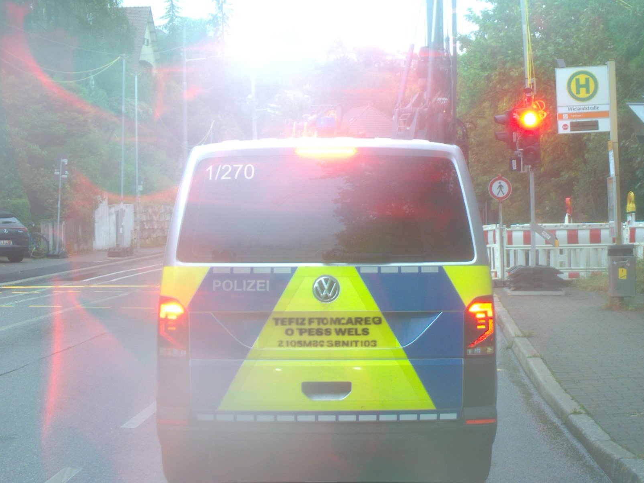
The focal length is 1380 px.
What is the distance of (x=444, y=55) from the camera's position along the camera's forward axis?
56961 millimetres

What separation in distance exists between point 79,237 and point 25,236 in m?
6.27

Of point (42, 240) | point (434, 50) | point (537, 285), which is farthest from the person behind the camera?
point (434, 50)

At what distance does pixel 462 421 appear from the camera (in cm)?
700

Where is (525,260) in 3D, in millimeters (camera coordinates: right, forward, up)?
(3886, 26338, -360)

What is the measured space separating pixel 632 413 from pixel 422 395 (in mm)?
3662

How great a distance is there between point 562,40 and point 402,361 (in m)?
27.5

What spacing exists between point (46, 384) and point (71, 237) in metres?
28.6

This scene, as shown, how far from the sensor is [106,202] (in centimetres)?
4522

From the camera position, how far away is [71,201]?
4040 centimetres

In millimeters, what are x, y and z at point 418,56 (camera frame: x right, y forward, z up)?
(4038, 57391, 7654)

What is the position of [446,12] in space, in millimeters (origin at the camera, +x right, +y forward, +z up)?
(5196, 57684, 9518)

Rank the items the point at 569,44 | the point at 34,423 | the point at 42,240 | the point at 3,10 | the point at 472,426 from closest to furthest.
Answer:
the point at 472,426 < the point at 34,423 < the point at 569,44 < the point at 42,240 < the point at 3,10

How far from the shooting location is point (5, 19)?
45378 millimetres

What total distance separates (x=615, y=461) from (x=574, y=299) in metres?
13.1

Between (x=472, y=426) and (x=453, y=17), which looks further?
(x=453, y=17)

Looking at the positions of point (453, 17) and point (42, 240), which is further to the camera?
point (453, 17)

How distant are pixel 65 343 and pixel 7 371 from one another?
2.62 meters

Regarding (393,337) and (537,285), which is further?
(537,285)

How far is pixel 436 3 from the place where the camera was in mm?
57541

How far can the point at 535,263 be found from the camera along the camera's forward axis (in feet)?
79.9

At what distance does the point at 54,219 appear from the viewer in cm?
4311

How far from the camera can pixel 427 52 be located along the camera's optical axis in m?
57.4
